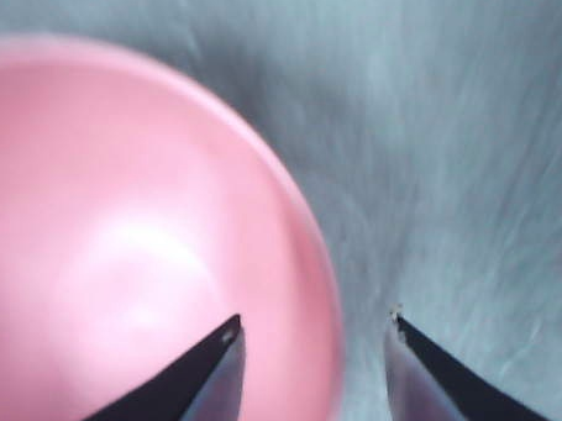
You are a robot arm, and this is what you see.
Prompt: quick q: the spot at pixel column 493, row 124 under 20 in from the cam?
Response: Yes

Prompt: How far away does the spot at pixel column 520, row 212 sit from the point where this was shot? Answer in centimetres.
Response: 20.3 cm

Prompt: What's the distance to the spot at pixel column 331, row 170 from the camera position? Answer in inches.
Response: 8.3 in

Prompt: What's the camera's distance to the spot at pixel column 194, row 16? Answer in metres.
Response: 0.222 m

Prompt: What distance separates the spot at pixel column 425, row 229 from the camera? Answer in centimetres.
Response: 20.6 cm

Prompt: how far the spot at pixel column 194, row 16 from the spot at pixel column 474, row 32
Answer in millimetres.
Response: 108 mm

